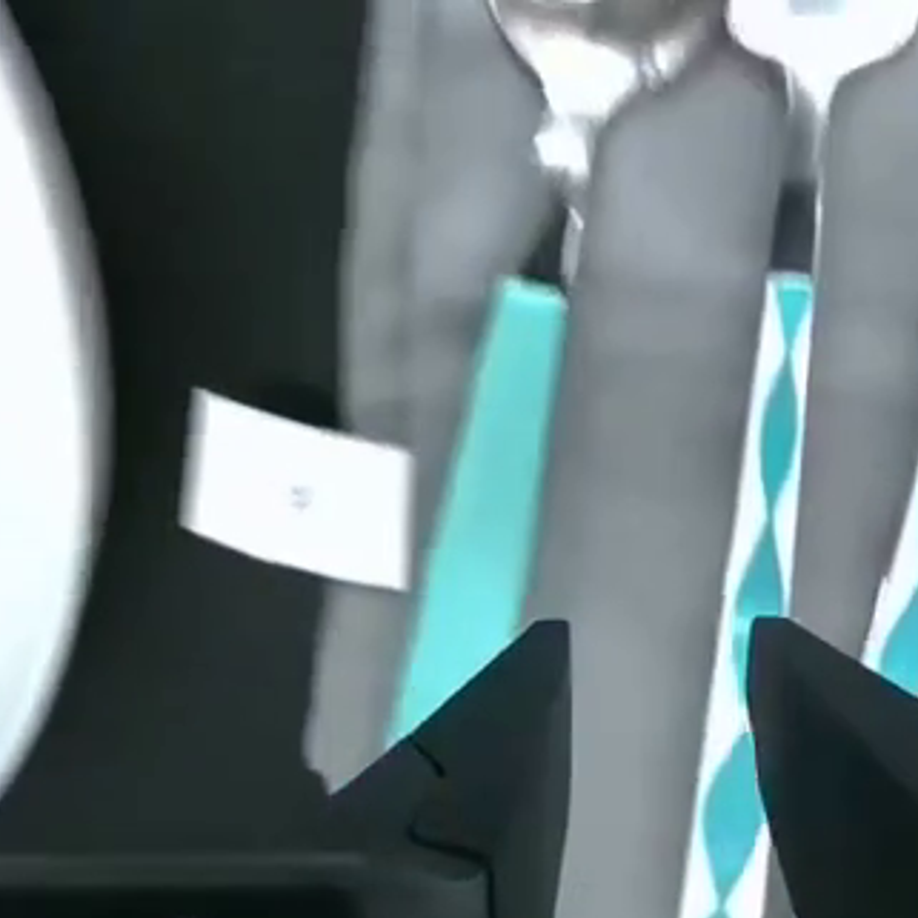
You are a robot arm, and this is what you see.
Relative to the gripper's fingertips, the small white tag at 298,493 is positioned 59 millimeters left, 3 millimeters up and 52 millimeters forward.
